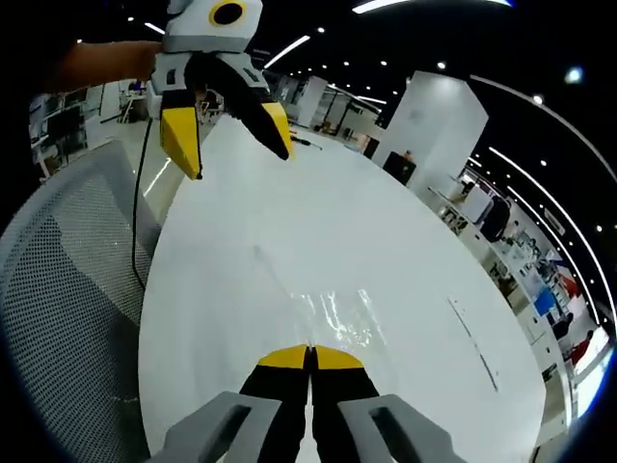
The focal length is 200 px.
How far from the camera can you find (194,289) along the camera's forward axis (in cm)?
21.5

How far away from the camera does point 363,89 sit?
4.668 m

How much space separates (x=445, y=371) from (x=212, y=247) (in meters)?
0.429

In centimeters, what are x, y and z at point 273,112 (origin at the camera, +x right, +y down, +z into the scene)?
(-2.8, -10.7, 13.3)

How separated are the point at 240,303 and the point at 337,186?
0.543 m

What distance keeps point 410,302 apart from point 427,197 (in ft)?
8.762

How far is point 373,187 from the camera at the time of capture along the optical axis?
0.845 metres

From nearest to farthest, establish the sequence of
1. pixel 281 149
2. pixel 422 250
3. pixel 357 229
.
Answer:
pixel 281 149 < pixel 357 229 < pixel 422 250

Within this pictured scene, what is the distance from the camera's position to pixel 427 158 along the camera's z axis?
2.064 meters

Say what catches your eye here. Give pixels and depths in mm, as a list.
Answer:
- table [405,241]: 543 mm
- bag [333,310]: 273 mm

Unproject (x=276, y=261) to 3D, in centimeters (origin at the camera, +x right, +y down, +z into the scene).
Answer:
(-4.9, 2.0, 30.4)

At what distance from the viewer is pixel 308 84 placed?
4.719 m

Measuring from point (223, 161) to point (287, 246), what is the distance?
36.6cm

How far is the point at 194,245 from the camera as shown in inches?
10.36

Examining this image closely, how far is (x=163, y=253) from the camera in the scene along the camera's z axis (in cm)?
23.0

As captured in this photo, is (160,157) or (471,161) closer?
(160,157)

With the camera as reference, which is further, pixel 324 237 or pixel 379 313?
pixel 324 237

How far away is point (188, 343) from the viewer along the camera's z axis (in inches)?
6.53
